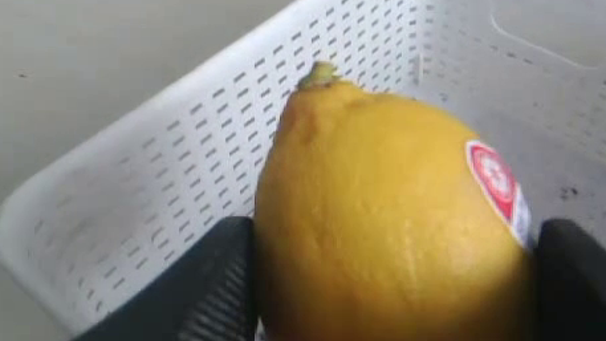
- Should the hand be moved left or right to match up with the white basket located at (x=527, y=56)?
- Right.
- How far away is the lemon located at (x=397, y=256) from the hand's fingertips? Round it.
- 0.03 m.
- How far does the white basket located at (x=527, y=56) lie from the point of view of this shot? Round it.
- 0.30 m.
